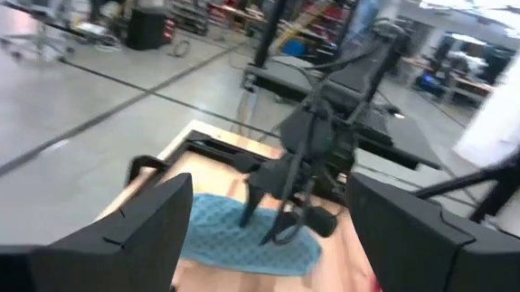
gripper to the teal cloth seen at (221, 245): go left or go right? Reply in plain English.
In the photo, the teal cloth seen at (221, 245) is found to the left of the gripper.

Tool frame: the teal cloth seen at (221, 245)'s up/down offset from the tool axis (m)? Reply in plain English.
In the wrist view, the vertical jog that puts the tool tip in line with the teal cloth seen at (221, 245) is 0.276 m down.

0.46 m forward along the gripper axis — would that still leave it short of the teal cloth seen at (221, 245)?
No.

